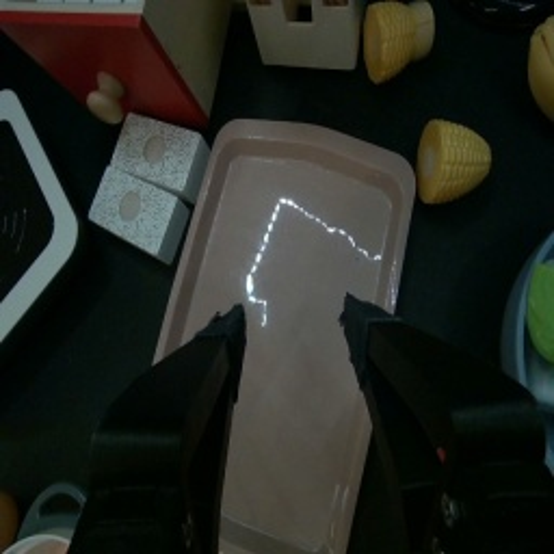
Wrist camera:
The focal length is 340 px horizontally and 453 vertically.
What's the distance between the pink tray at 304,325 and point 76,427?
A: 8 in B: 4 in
A
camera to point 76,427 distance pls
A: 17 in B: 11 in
B
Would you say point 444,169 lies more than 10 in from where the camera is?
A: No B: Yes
A
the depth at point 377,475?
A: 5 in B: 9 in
B
